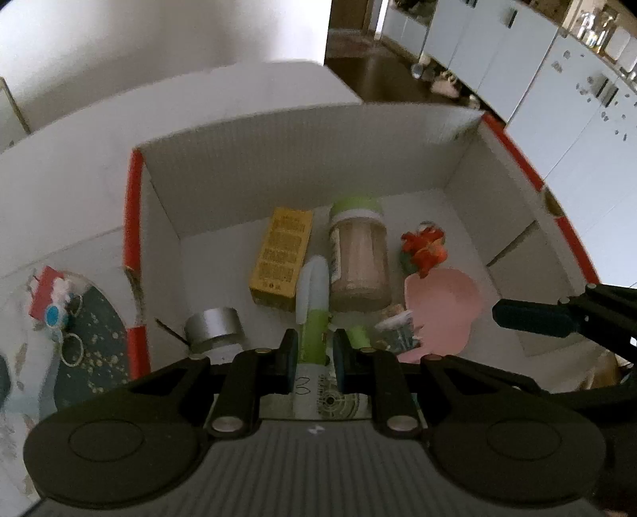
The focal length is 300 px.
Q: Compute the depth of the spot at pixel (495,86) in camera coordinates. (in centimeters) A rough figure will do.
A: ~134 cm
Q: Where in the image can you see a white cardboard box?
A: (303,143)
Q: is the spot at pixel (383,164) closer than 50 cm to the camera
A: yep
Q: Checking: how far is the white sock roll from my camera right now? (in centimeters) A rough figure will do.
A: can't see any white sock roll
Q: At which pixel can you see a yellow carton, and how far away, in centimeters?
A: (281,255), 20 cm
